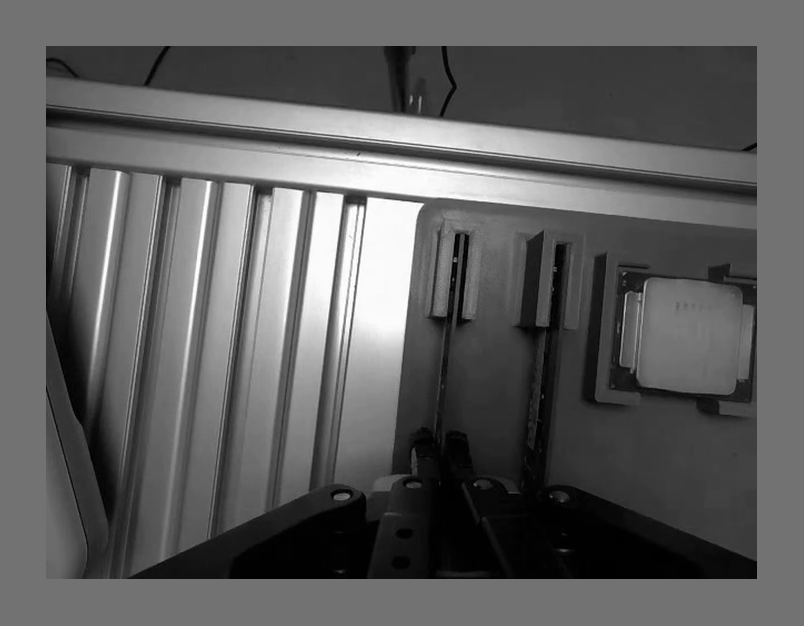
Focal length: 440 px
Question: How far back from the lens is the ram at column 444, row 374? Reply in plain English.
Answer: Around 6.9 inches.

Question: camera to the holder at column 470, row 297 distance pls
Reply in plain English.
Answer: 6.3 inches from the camera.

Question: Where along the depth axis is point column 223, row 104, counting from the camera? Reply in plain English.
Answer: 7.3 inches from the camera.

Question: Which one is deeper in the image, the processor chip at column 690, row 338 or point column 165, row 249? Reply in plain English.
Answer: Point column 165, row 249, it's more distant.

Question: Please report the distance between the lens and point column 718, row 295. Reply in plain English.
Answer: Maybe 6.4 inches.

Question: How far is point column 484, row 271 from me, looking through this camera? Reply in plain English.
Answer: I'd estimate 7.0 inches.

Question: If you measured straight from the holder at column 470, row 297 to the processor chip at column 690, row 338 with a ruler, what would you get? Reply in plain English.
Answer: Around 3.3 inches, point to point.

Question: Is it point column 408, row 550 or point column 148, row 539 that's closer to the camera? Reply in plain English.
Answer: Point column 408, row 550 is the nearer one.

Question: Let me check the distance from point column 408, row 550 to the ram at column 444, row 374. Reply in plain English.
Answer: Close to 4.0 inches.

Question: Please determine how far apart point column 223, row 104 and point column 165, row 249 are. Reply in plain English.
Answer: 2.7 inches

